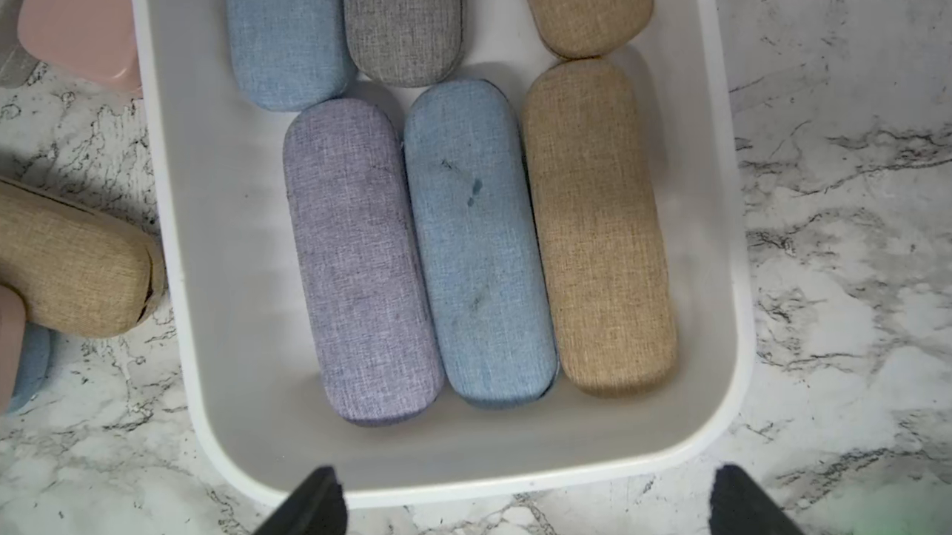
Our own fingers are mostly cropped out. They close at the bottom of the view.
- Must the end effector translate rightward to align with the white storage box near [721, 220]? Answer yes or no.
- yes
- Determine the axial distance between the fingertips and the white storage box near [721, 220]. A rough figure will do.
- 13 cm.
